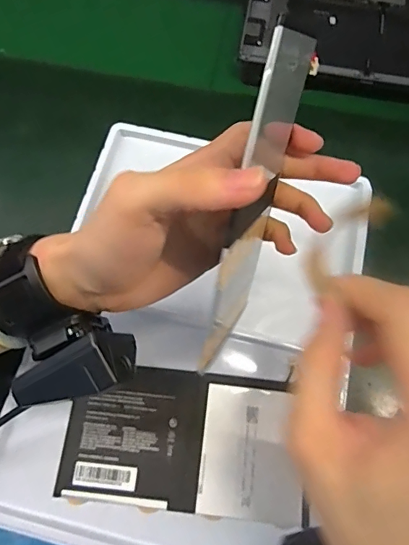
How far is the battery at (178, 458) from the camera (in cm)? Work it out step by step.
Opposite edges: (59, 461), (302, 495)
True size ≈ 17.5 cm
Size in the image = √((302 − 59)² + (495 − 461)²) = 245 px
Focal length ≈ 450 px
Distance from the camera = focal length × true size ÷ size in the image = 450 × 17.5 ÷ 245 = 32.1 cm
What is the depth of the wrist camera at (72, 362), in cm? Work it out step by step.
Opposite edges: (12, 381), (136, 355)
True size ≈ 6.8 cm
Size in the image = √((136 − 12)² + (381 − 355)²) = 127 px
Distance from the camera = focal length × true size ÷ size in the image = 450 × 6.8 ÷ 127 = 24.1 cm
